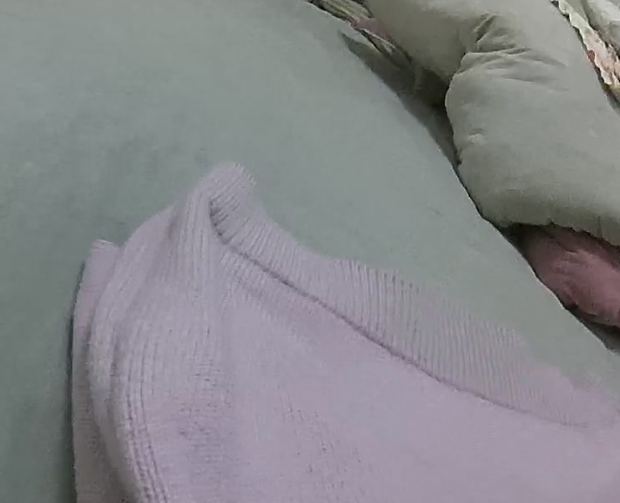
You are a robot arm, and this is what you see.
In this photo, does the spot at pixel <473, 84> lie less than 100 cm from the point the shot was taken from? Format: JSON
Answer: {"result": true}
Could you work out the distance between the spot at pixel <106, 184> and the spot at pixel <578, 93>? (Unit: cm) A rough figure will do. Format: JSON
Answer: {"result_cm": 64}
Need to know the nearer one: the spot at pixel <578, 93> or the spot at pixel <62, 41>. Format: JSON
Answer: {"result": "spot at pixel <62, 41>"}
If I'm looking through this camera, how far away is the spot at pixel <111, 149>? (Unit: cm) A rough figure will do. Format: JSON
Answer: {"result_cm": 34}
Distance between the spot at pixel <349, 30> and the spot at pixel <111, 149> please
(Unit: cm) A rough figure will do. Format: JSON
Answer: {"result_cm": 120}
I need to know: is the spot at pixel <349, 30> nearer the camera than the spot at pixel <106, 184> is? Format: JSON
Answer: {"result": false}
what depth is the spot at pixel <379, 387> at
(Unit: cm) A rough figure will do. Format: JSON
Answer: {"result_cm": 27}
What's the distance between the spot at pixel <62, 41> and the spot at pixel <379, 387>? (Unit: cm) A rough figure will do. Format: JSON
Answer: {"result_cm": 36}
